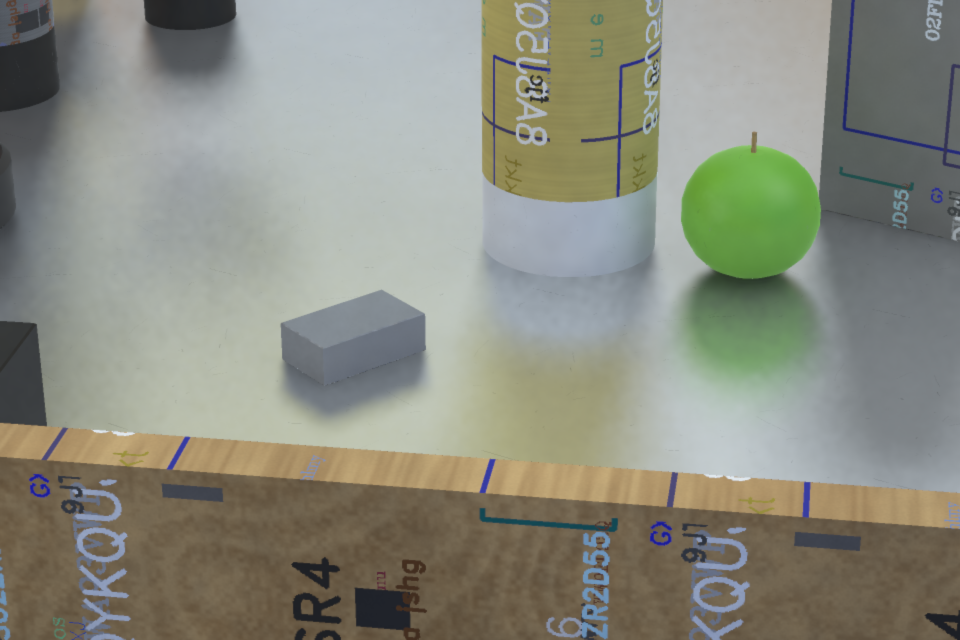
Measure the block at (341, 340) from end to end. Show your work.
Actual size ~ 6.6 cm
Edge pixels: (284, 360), (423, 314)
Size in the image = sqrt((423 - 284)**2 + (360 - 314)**2) = 146 px
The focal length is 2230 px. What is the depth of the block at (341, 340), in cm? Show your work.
Distance = focal length * actual size / size in the image = 2230 * 6.6 / 146 = 100.8 cm
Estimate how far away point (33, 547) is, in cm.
67.0
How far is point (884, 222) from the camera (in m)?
1.15
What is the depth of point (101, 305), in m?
1.07
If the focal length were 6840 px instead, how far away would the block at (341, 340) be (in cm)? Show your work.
Distance = focal length * actual size / size in the image = 6840 * 6.6 / 146 = 309.2 cm
